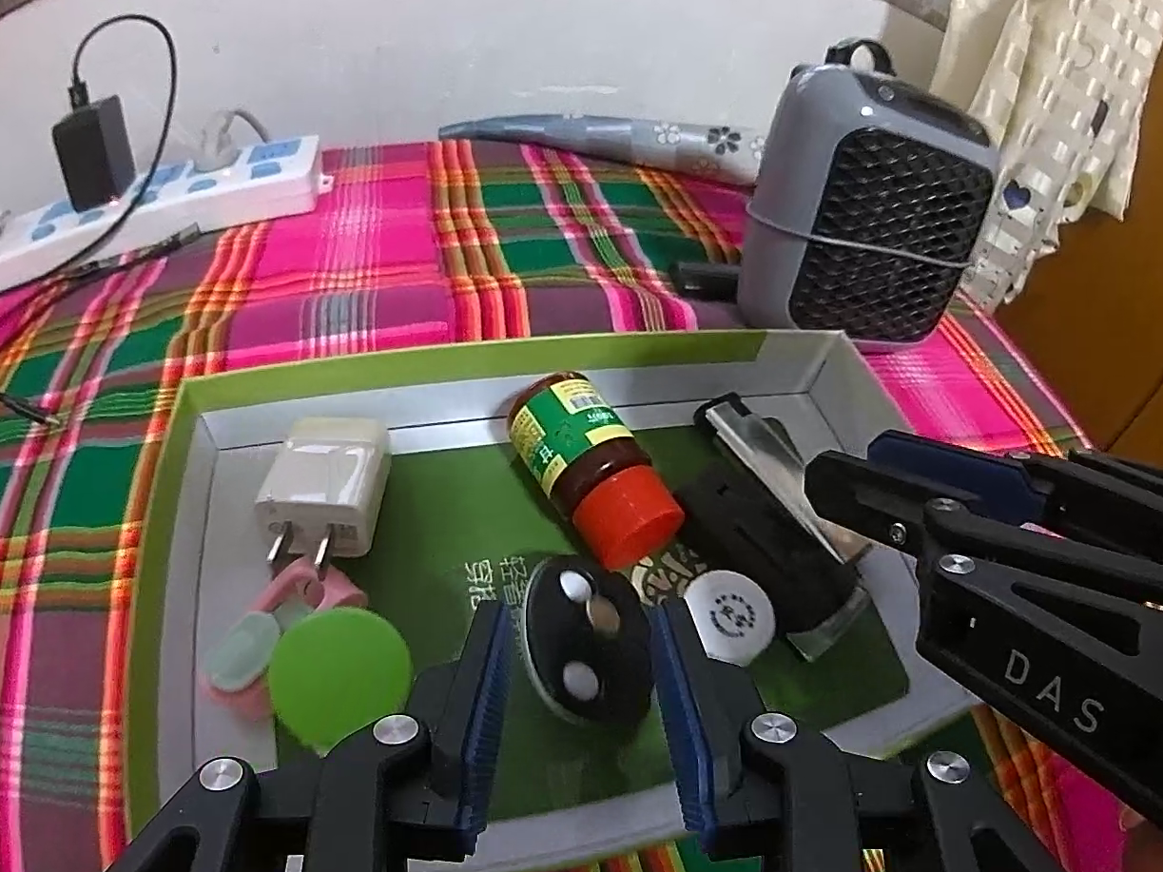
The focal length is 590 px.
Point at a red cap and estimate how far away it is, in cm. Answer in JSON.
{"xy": [628, 516], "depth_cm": 15.3}
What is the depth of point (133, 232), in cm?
25.2
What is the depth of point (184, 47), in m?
0.312
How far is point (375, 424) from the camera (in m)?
0.167
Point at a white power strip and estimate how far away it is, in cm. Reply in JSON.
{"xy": [274, 182], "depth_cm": 27.0}
